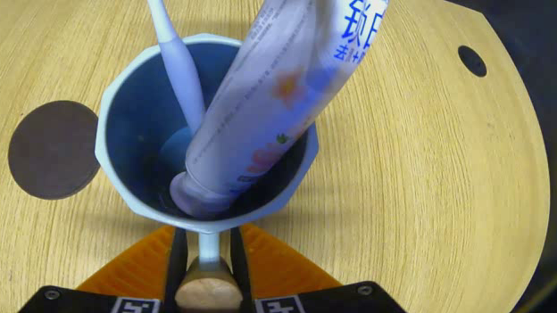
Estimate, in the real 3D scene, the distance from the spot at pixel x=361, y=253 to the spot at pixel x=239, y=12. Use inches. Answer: 10.6in
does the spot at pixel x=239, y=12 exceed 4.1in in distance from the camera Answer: yes
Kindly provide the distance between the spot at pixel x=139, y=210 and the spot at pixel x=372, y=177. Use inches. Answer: 7.3in
